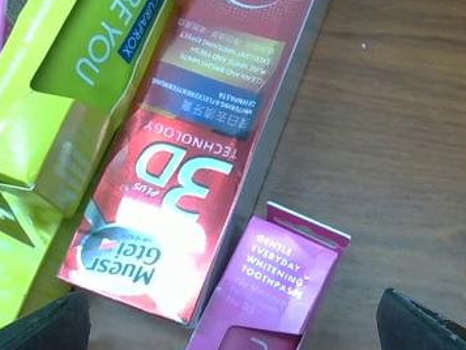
how far left or right do the fingers have to go to be in line with the yellow-green carton at [71, 52]
Use centimetres. Left by 5.6 cm
How far forward is the dark red carton at [201, 171], measured from the fingertips along where the gripper points (centimetres)? Approx. 6.5 cm
tcp to the yellow-green carton at [71, 52] along the approach axis, how far
Use centimetres. Approx. 8.2 cm
Figure out whether the dark red carton at [201, 171] lies left or right of the hand. Left
